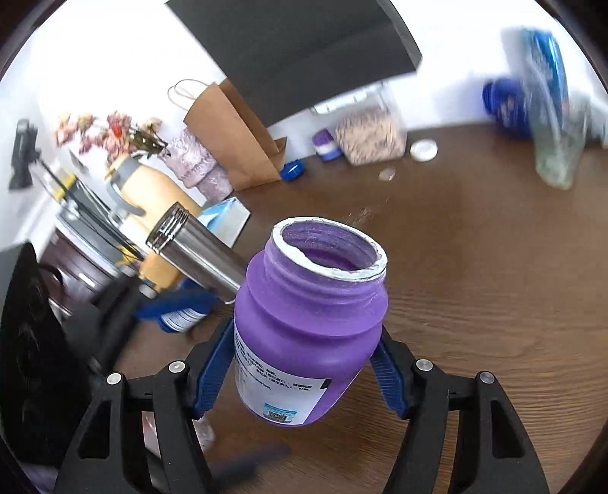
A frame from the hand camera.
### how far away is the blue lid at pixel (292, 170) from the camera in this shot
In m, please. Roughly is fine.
0.43 metres

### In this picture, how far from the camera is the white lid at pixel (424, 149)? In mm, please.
266 millimetres

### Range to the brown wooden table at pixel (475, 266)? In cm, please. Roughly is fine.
16 centimetres

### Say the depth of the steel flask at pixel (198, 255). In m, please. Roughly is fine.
0.24 metres

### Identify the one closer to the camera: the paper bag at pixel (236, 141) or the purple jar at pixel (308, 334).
the purple jar

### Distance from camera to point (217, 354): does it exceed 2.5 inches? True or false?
true

